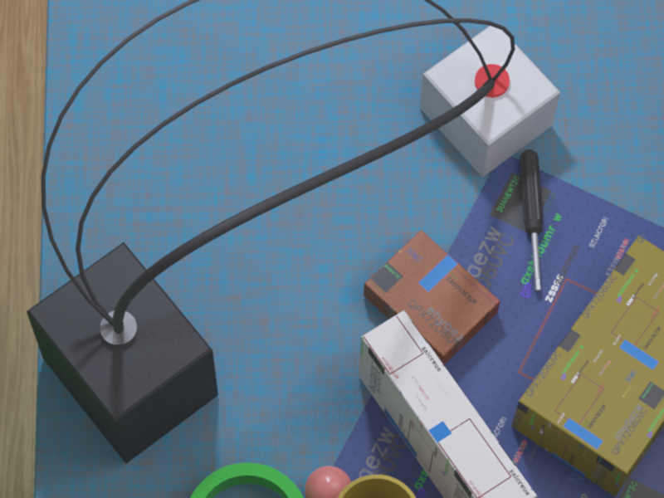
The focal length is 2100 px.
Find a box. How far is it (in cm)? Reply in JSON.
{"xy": [605, 377], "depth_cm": 162.1}
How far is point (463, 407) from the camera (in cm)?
158.3
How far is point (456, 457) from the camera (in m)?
1.57
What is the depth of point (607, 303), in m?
1.64
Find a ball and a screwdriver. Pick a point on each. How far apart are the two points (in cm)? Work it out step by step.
Ball: pixel (326, 483), depth ≈ 161.6 cm
Screwdriver: pixel (532, 205), depth ≈ 173.1 cm
Difference in the image plane ≈ 27.4 cm
Depth difference = 173.1 - 161.6 = 11.5 cm
Total distance = √(difference in the image plane² + depth difference²) = √(27.4² + 11.5²) = 29.7 cm
